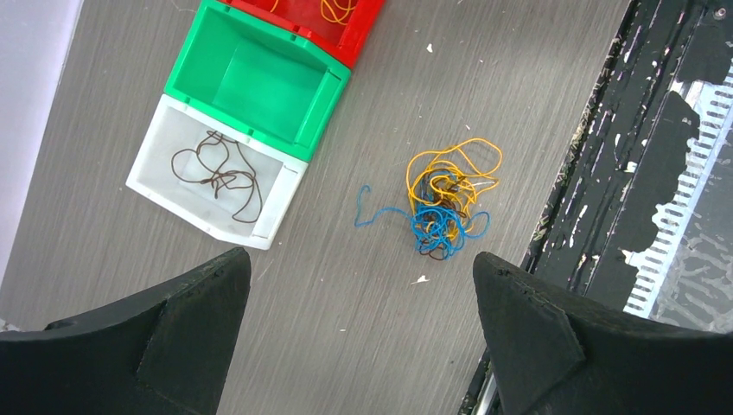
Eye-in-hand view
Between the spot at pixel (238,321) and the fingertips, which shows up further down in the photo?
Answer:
The spot at pixel (238,321) is further down in the photo.
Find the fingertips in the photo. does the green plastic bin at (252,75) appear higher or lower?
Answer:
The green plastic bin at (252,75) is higher in the photo.
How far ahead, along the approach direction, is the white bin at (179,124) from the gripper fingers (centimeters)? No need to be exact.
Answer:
Moving straight along its axis, the tool tip reaches the level of the white bin at (179,124) after 29 cm.
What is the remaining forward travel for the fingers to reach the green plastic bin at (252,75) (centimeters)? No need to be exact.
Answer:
To be level with the green plastic bin at (252,75), the gripper must still advance 37 cm.
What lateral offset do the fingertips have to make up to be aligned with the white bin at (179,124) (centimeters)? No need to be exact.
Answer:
The left/right displacement of the white bin at (179,124) relative to the tool tip is 23 cm to the left.
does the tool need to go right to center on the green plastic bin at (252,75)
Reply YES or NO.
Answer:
NO
